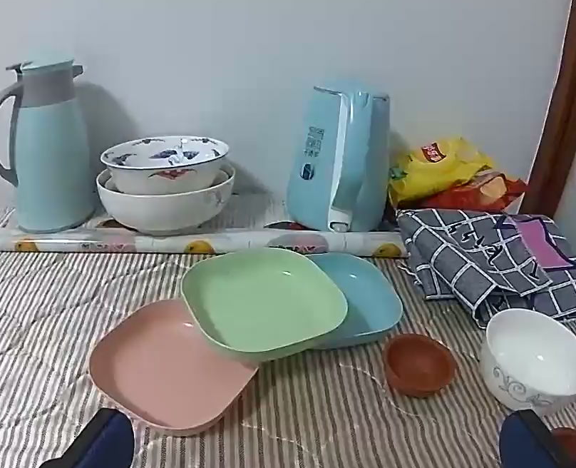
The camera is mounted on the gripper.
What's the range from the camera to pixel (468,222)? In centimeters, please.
Pixel (468,222) sits about 56.5 centimeters away.

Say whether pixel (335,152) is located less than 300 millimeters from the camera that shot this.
No

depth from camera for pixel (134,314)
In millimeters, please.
That's 413 millimeters.

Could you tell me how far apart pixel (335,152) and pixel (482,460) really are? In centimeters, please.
~40.4 centimeters

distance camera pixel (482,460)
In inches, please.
Close to 12.6 inches.

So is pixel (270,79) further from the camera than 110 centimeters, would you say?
No

